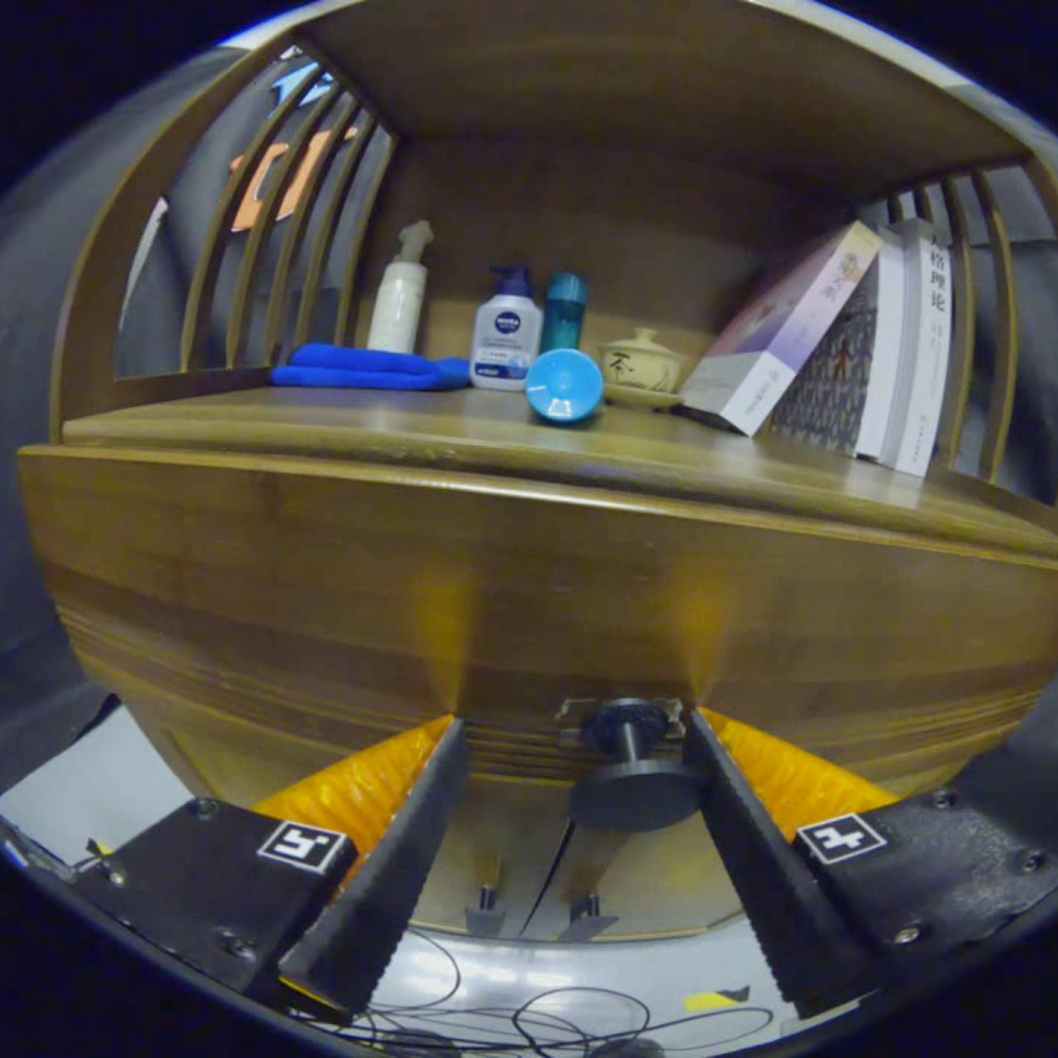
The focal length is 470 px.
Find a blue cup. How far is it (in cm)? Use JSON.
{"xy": [563, 376], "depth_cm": 17.8}
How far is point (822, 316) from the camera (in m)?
0.263
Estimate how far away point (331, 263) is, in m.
0.331
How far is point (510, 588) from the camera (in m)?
0.119
